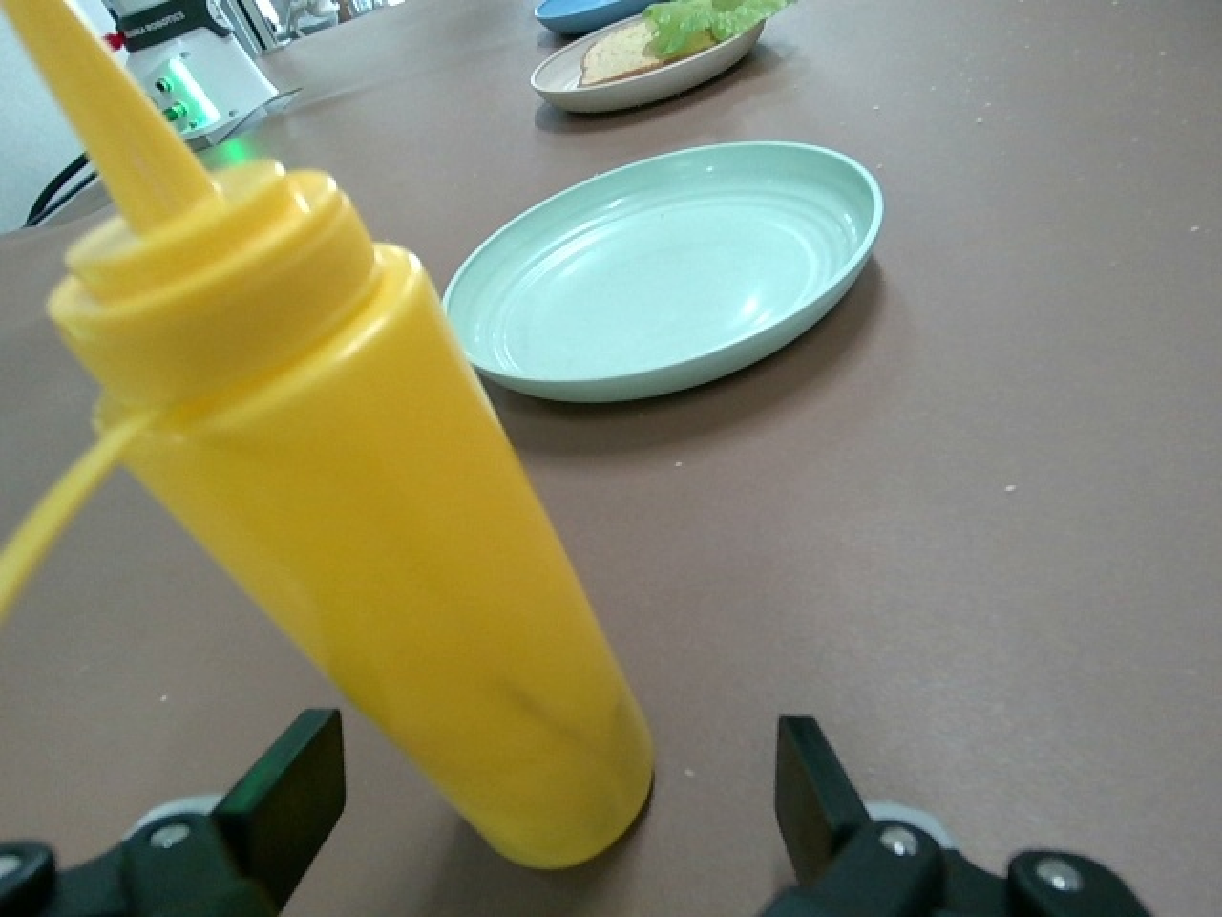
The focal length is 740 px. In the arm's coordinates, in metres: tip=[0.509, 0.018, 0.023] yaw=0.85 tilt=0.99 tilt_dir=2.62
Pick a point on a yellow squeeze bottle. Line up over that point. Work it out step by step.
Yellow squeeze bottle: pixel (319, 438)
Spot straight below the gripper: (566, 730)
Offset right in the image ≈ 0.007 m (measured in the arm's xy plane; from this camera angle, the point appears left of the landing spot)
Offset up in the image ≈ -0.017 m (measured in the arm's xy plane; from this camera angle, the point appears above the landing spot)
Image right, in the arm's axes = (cos(yaw), sin(yaw)) = (cos(0.85), sin(0.85)) = (0.660, 0.751)
Image up, in the arm's axes = (-sin(yaw), cos(yaw)) = (-0.751, 0.660)
Move = offset right · image right + offset up · image up = 0.007 · (0.660, 0.751) + (-0.017) · (-0.751, 0.660) = (0.017, -0.006) m
Goal = tip + move = (0.509, 0.018) + (0.017, -0.006) = (0.526, 0.012) m
Distance to move = √(0.017² + (-0.006)²) = 0.018 m
Lined up before the move (within 0.02 m)? 0.018 < 0.02, so yes
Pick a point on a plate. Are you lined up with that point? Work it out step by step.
Plate: pixel (655, 277)
Spot straight below the gripper: (566, 730)
Offset right in the image ≈ 0.029 m
Offset up in the image ≈ 0.229 m
Image right, in the arm's axes = (cos(yaw), sin(yaw)) = (cos(0.85), sin(0.85)) = (0.660, 0.751)
Image up, in the arm's axes = (-sin(yaw), cos(yaw)) = (-0.751, 0.660)
Move = offset right · image right + offset up · image up = 0.029 · (0.660, 0.751) + 0.229 · (-0.751, 0.660) = (-0.153, 0.173) m
Goal = tip + move = (0.509, 0.018) + (-0.153, 0.173) = (0.356, 0.191) m
Distance to move = √((-0.153)² + 0.173²) = 0.231 m
Lined up (within 0.02 m)? 0.231 ≥ 0.02, so no
